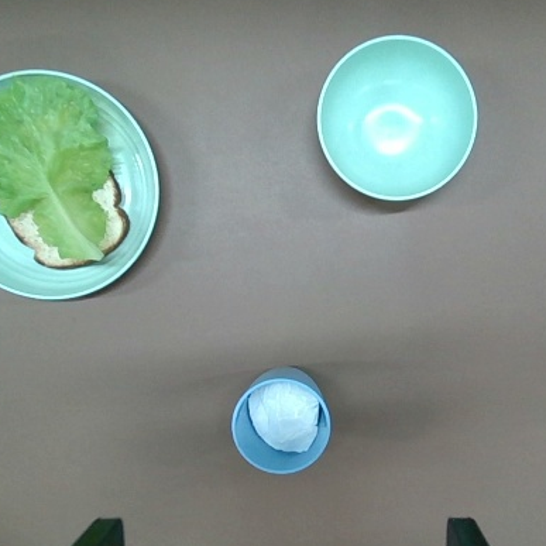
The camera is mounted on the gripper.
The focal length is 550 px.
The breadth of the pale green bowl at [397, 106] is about 13 cm.
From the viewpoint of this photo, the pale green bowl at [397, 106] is 50 cm away.
